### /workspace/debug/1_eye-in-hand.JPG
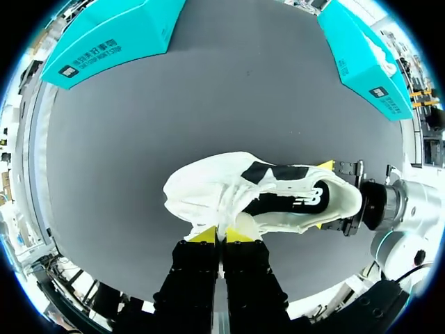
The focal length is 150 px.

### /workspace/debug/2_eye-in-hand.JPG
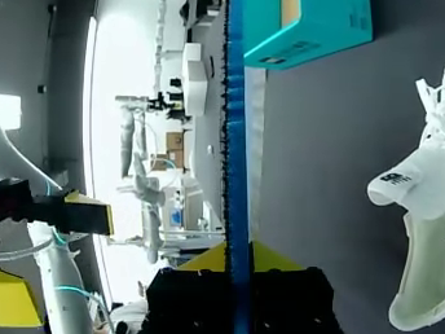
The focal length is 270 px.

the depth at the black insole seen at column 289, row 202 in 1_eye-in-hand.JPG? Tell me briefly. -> Roughly 208 millimeters.
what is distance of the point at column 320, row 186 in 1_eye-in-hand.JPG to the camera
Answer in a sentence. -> The camera is 209 millimeters from the point at column 320, row 186 in 1_eye-in-hand.JPG.
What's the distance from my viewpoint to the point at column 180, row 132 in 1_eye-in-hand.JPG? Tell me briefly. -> Approximately 232 millimeters.
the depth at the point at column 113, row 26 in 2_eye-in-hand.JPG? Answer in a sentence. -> The point at column 113, row 26 in 2_eye-in-hand.JPG sits about 3914 millimeters away.
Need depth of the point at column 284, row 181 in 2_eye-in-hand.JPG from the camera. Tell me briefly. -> 718 millimeters or so.
